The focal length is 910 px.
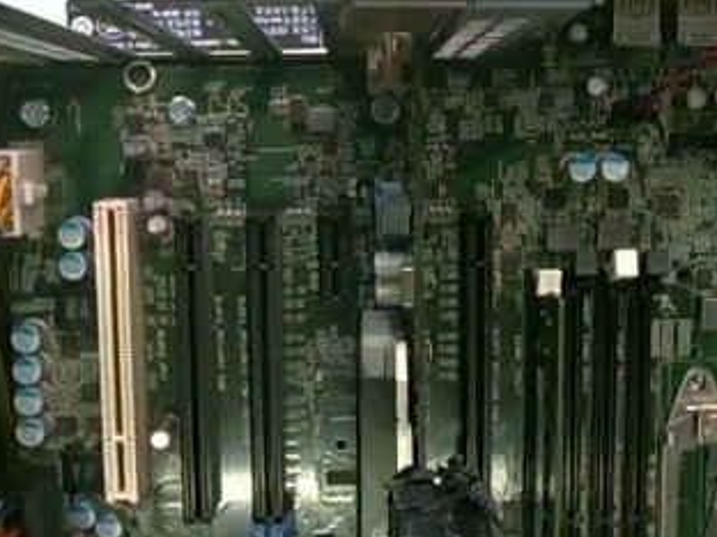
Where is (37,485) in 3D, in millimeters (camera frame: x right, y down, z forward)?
(-90, 61, 259)

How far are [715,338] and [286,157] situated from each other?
13.9cm

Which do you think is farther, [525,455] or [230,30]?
[525,455]

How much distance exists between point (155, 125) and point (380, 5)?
12.5cm

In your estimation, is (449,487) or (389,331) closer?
(449,487)

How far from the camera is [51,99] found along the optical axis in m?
0.259

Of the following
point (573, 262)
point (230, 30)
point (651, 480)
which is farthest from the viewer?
point (651, 480)

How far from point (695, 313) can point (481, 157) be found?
0.079 meters

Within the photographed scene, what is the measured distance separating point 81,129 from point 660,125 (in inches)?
6.57

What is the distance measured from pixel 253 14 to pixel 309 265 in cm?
10.4

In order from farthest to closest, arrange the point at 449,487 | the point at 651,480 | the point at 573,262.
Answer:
the point at 651,480
the point at 573,262
the point at 449,487

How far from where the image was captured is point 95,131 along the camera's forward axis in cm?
26.0

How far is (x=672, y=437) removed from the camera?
0.885ft

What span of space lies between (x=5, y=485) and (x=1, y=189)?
8.7 centimetres

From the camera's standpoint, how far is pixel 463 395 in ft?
0.882

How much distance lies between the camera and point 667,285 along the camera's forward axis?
10.46 inches

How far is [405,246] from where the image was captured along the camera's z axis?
203mm

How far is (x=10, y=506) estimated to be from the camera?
0.824 feet

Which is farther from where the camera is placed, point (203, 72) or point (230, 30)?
point (203, 72)

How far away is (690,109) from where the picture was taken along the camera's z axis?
0.842 feet

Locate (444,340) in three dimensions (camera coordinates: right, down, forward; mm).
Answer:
(26, 21, 268)

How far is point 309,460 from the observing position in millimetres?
272

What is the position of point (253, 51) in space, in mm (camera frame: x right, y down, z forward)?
(-27, -57, 238)
